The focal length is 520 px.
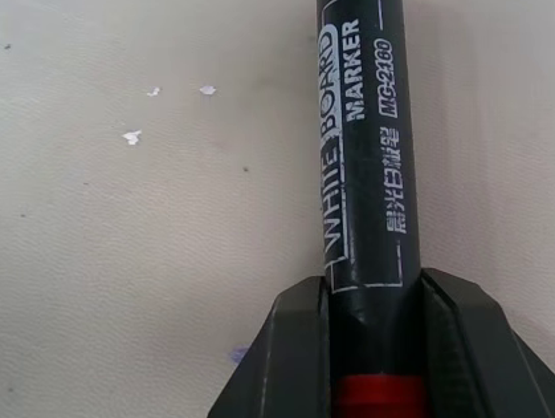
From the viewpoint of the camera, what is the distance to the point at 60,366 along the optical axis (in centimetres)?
10.8

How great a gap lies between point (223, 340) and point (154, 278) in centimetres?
2.1

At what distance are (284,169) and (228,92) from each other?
0.025 m

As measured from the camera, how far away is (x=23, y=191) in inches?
5.00

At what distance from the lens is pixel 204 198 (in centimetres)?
11.7

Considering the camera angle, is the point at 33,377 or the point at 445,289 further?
the point at 33,377

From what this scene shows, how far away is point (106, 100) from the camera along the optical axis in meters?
0.133

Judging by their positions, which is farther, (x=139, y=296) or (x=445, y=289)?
(x=139, y=296)

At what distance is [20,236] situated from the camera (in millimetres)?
122

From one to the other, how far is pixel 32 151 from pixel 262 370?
0.092m

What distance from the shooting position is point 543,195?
4.15 inches

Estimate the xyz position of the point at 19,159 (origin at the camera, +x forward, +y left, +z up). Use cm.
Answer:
(13.1, 6.1, 1.1)

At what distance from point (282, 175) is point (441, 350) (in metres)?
0.056

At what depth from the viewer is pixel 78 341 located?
4.31 inches

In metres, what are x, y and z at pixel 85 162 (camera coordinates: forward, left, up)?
(0.127, 0.044, 0.011)

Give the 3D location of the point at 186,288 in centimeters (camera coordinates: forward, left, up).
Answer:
(10.9, 1.9, -1.6)

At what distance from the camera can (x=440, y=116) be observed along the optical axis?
0.375 ft

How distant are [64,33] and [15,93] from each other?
20mm

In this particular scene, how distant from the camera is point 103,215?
0.393ft

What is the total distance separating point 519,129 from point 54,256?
4.18 inches
